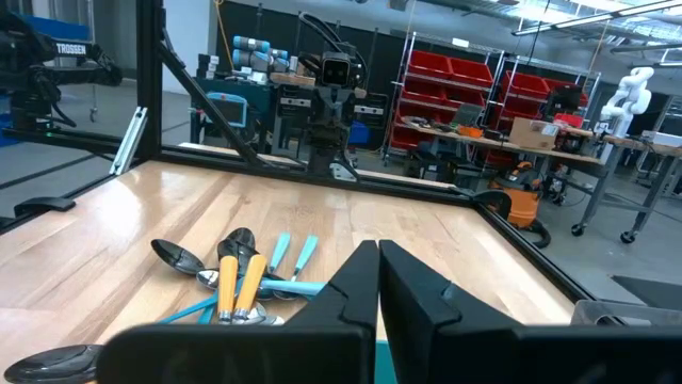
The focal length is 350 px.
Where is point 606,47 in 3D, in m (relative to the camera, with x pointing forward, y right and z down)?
(4.881, 3.769, -2.103)

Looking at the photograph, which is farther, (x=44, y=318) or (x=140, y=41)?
(x=140, y=41)

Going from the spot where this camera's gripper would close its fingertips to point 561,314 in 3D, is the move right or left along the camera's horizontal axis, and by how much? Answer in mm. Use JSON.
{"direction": "right", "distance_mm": 271}

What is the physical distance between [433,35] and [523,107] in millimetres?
1647

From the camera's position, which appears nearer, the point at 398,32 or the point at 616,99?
the point at 616,99

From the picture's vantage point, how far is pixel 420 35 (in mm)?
4666

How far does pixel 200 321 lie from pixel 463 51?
17.441 feet

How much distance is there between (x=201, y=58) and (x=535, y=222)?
10.957ft

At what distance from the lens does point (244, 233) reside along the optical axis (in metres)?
0.441

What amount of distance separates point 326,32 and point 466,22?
195.15 inches

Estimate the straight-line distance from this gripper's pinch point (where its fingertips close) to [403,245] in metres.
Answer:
0.454

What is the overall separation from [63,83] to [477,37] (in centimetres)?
521.3

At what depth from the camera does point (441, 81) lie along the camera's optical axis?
4.682 metres

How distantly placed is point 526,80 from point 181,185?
537.0cm

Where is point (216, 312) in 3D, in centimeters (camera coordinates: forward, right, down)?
(33.3, -12.1, 11.3)

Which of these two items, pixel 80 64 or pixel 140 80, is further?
pixel 80 64

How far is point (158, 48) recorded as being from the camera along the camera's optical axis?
2.136ft

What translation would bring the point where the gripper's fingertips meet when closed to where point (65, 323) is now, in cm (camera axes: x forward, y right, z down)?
(18.3, -24.7, 9.1)

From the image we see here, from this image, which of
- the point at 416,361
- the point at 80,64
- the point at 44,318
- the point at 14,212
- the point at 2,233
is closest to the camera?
the point at 416,361

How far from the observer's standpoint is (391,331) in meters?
0.088

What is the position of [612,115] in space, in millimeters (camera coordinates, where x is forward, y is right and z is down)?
(3150, 2481, -730)

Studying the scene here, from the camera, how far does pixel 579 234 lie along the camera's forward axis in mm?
3431

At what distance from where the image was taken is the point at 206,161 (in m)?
0.735

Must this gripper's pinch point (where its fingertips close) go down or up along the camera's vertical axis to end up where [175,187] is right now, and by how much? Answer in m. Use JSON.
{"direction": "up", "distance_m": 0.033}

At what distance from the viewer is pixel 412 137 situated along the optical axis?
4.690 metres

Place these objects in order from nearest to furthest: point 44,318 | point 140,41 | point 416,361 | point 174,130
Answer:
point 416,361
point 44,318
point 140,41
point 174,130

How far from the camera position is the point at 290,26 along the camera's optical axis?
4.221 metres
